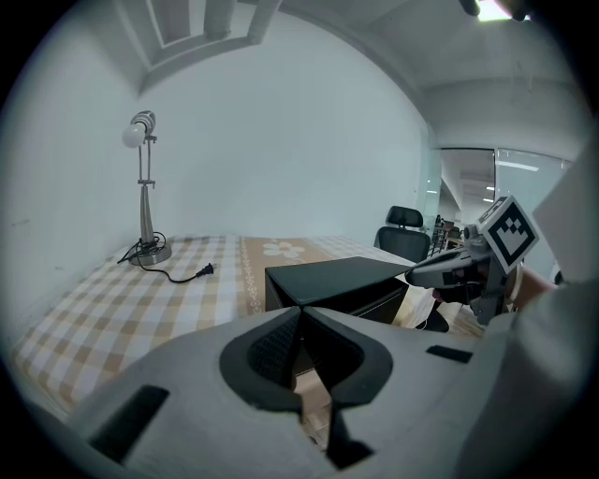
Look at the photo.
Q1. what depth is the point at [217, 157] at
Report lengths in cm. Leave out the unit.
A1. 51.1

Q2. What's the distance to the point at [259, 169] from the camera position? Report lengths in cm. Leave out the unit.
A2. 60.6

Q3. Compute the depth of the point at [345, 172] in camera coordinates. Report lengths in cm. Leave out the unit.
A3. 82.1

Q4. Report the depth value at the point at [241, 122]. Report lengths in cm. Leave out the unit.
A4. 50.3

